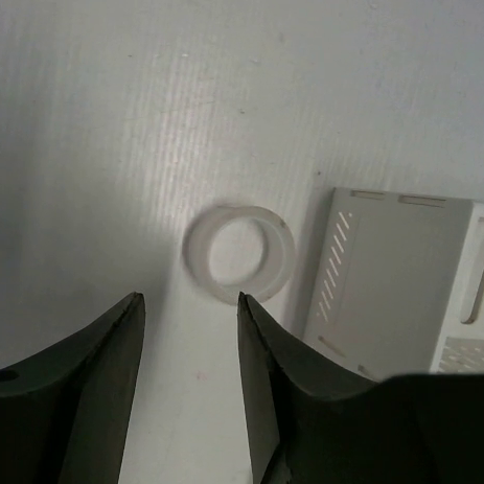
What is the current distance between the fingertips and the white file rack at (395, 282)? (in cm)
Approximately 9.2 cm.
